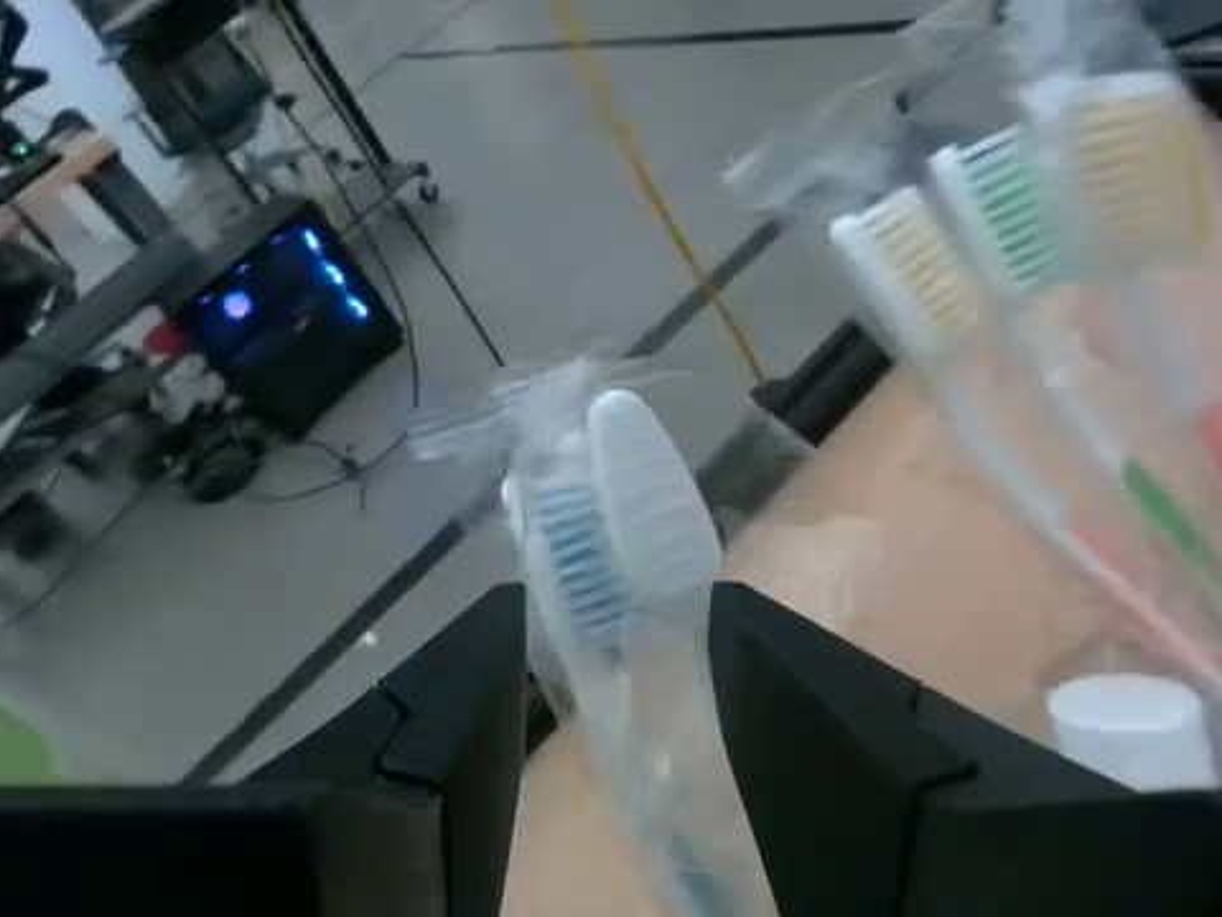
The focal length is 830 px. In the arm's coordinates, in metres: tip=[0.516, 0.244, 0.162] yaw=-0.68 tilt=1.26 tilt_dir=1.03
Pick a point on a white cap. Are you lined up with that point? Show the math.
White cap: at (1126, 717)
Spot straight below the gripper: (641, 661)
Offset right in the image: about 0.067 m
Offset up in the image: about 0.006 m (measured parallel to the ground, though from here the point appears below the landing spot)
Image right, in the arm's axes = (cos(yaw), sin(yaw)) = (cos(-0.68), sin(-0.68)) = (0.778, -0.629)
Image up, in the arm's axes = (-sin(yaw), cos(yaw)) = (0.629, 0.778)
Move = offset right * image right + offset up * image up = 0.067 * (0.778, -0.629) + 0.006 * (0.629, 0.778) = (0.056, -0.037) m
Goal = tip + move = (0.516, 0.244) + (0.056, -0.037) = (0.572, 0.207) m
Length of the move = sqrt(0.056^2 + (-0.037)^2) = 0.067 m
Lined up (within 0.02 m)? 0.067 >= 0.02, so no
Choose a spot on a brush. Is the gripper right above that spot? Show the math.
Brush: at (894, 245)
Spot straight below the gripper: (641, 661)
Offset right in the image: about 0.053 m
Offset up in the image: about 0.046 m
Image right, in the arm's axes = (cos(yaw), sin(yaw)) = (cos(-0.68), sin(-0.68)) = (0.778, -0.629)
Image up, in the arm's axes = (-sin(yaw), cos(yaw)) = (0.629, 0.778)
Move = offset right * image right + offset up * image up = 0.053 * (0.778, -0.629) + 0.046 * (0.629, 0.778) = (0.070, 0.002) m
Goal = tip + move = (0.516, 0.244) + (0.070, 0.002) = (0.586, 0.246) m
Length of the move = sqrt(0.070^2 + 0.002^2) = 0.070 m
Lined up (within 0.02 m)? 0.070 >= 0.02, so no
